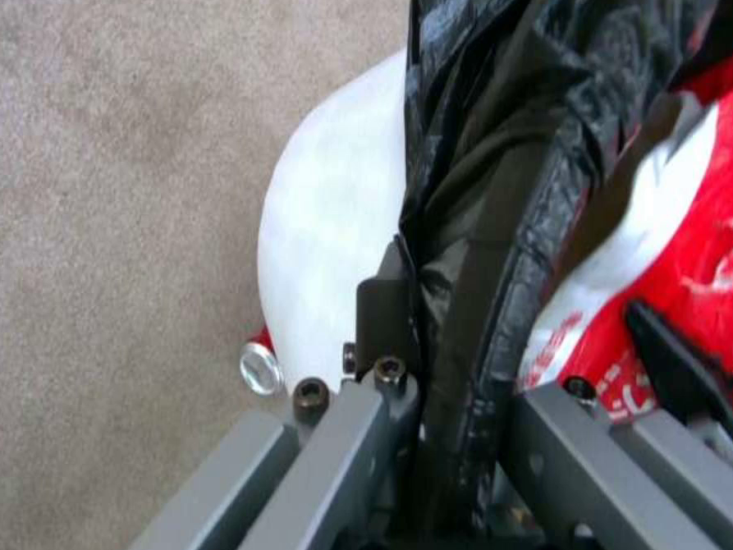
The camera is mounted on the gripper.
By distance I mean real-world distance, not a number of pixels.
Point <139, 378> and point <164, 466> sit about 71 millimetres from each other.
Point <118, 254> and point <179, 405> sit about 128 millimetres from each other.
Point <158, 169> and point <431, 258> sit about 410 millimetres from each other.
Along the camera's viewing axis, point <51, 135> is 381 millimetres out.
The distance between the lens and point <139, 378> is 401 millimetres.
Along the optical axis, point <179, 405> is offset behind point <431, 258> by 307 millimetres.
